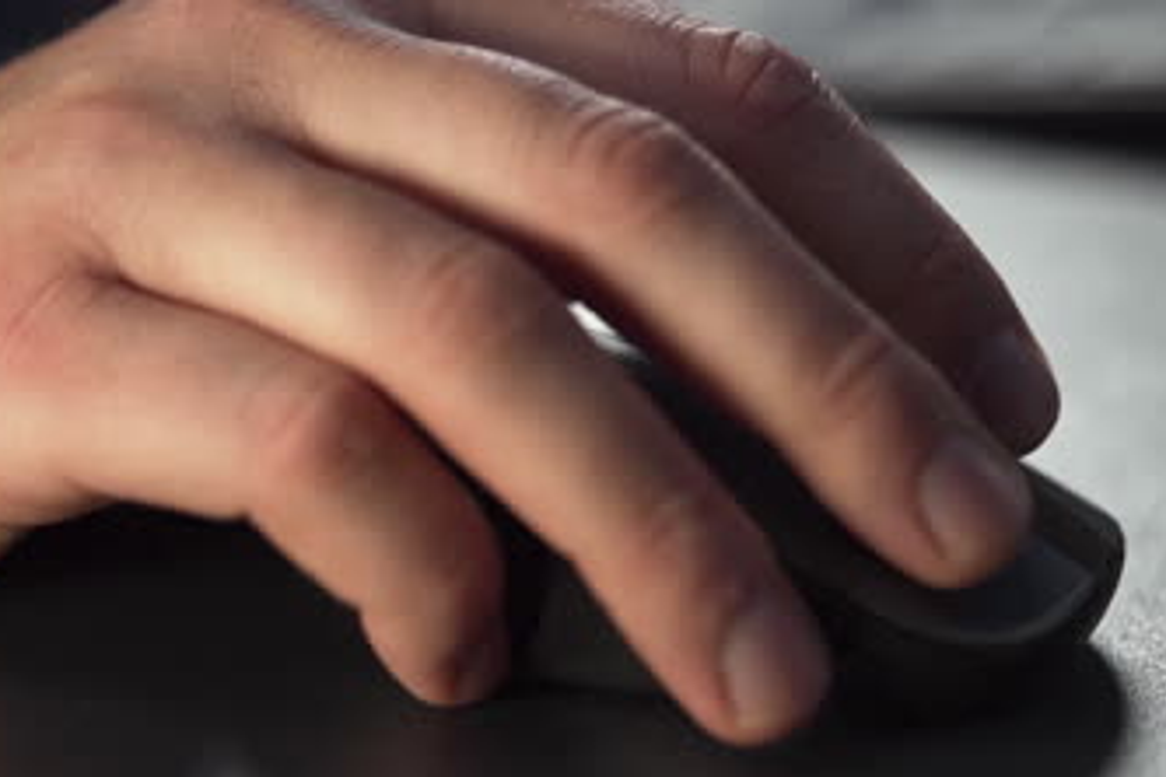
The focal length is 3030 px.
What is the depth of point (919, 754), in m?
0.390
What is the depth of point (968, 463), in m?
0.385
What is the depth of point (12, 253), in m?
0.431
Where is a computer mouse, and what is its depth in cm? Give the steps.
Pixel: (842, 586)
Endpoints: (505, 544), (1101, 614)
Apparent span = √((1101 − 505)² + (614 − 544)²) = 600 px
Actual span ≈ 7.8 cm
Distance = focal length × actual span ÷ apparent span = 3030 × 7.8 ÷ 600 = 39.4 cm
